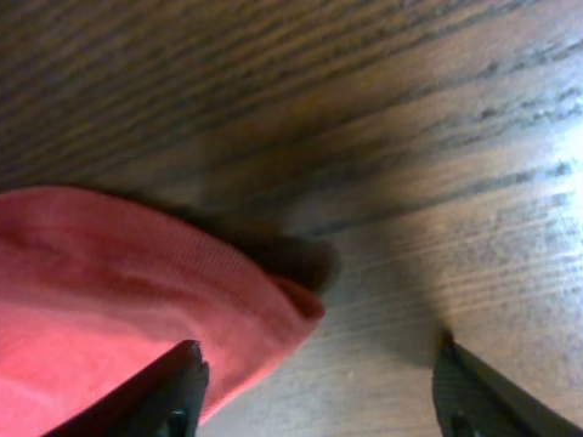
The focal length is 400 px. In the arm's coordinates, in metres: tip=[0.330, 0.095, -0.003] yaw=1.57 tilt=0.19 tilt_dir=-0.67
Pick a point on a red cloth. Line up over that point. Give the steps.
Red cloth: pixel (80, 279)
Where the gripper would land: (320, 341)
Offset right in the picture ≈ -0.053 m
Offset up in the picture ≈ 0.022 m
Picture right, in the arm's axes = (cos(yaw), sin(yaw)) = (cos(1.57), sin(1.57)) = (0.001, 1.000)
Picture up, in the arm's axes = (-sin(yaw), cos(yaw)) = (-1.000, 0.001)
Move = offset right * picture right + offset up * picture up = -0.053 * (0.001, 1.000) + 0.022 * (-1.000, 0.001) = (-0.022, -0.053) m
Goal = tip + move = (0.330, 0.095) + (-0.022, -0.053) = (0.308, 0.042) m
Length of the move = sqrt((-0.022)^2 + (-0.053)^2) = 0.057 m
Lined up to begin with (within 0.02 m)? 0.057 >= 0.02, so no
